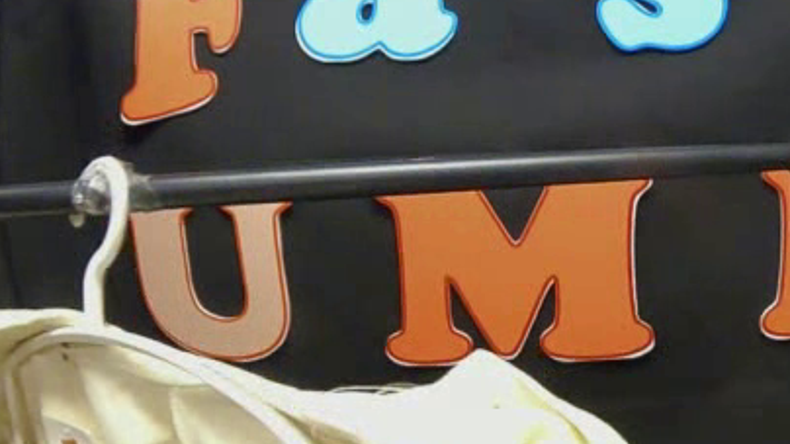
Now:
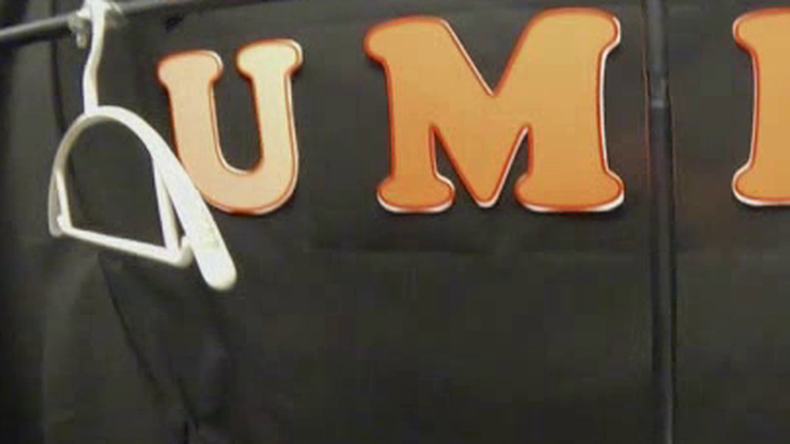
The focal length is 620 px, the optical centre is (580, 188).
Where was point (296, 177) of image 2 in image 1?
[287, 324]
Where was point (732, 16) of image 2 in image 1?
hidden
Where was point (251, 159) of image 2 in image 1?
[233, 303]
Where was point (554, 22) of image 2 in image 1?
hidden
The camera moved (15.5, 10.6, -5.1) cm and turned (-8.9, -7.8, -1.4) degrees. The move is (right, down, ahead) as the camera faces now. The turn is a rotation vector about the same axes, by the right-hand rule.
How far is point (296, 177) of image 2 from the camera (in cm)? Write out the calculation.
In image 1: (287, 324)
Lens distortion: too large to triangulate
Depth by eye ≈ 95.8 cm
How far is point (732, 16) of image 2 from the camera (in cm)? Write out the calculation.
In image 1: hidden, so can't triangulate
Depth by eye ≈ 85.8 cm
